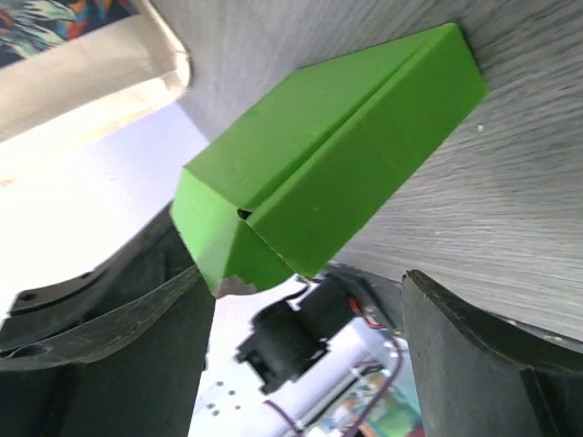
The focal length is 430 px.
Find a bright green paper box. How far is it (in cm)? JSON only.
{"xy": [281, 191], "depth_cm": 11.1}
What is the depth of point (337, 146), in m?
0.113
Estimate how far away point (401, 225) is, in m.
0.265
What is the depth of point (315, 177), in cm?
11.2
